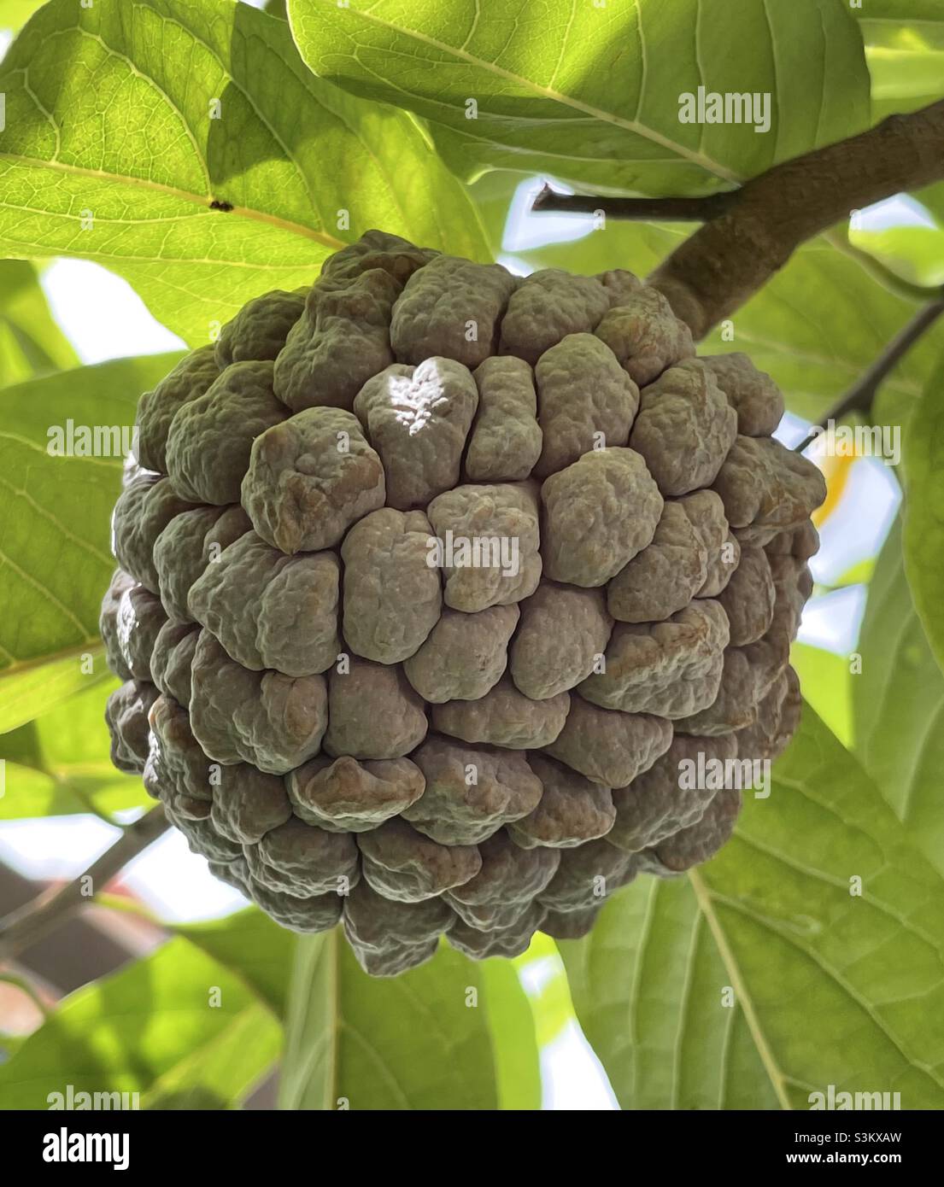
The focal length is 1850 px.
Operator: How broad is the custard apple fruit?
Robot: Just about 9 cm.
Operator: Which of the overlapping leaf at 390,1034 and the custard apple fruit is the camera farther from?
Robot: The overlapping leaf is further away.
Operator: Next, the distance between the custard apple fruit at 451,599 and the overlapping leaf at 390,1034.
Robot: Around 12 cm.
